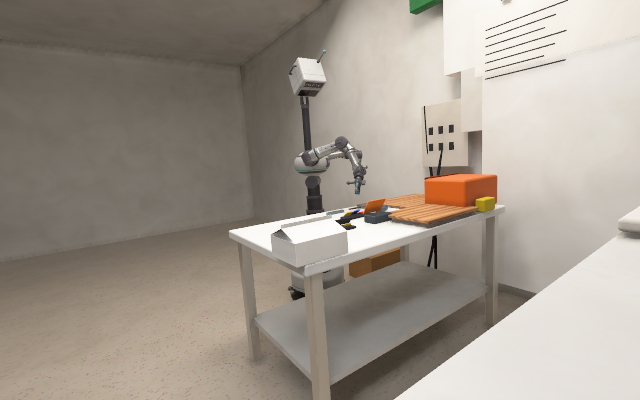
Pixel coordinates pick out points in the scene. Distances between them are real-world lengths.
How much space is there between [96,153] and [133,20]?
2030mm

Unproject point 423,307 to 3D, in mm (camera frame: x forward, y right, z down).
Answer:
(1659, 559, 581)

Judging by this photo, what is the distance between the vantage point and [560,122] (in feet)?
5.651

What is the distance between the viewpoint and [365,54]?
3.114 m

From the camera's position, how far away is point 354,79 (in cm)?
329.0

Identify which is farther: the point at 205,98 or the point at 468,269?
the point at 205,98

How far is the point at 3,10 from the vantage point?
10.646 feet

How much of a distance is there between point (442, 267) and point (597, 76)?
5.600 ft

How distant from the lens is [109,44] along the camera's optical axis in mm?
4292

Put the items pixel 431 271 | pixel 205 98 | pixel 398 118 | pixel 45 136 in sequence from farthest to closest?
pixel 205 98 → pixel 45 136 → pixel 398 118 → pixel 431 271

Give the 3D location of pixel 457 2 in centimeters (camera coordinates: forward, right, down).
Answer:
(209.9, 94.0, -135.0)

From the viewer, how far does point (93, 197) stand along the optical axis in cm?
457.6

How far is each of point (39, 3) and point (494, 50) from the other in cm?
431.0

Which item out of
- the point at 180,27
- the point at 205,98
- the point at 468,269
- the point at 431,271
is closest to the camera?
the point at 431,271

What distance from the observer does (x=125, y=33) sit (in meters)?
3.982

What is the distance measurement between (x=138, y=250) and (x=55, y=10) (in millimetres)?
2900

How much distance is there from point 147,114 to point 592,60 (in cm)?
535.7

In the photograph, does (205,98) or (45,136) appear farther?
(205,98)

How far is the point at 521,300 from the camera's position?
85.02 inches

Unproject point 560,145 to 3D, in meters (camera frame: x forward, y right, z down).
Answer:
(1.736, 1.361, -0.308)

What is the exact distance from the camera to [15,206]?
4099 mm

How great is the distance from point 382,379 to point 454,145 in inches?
67.30

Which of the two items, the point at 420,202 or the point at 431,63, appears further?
the point at 431,63
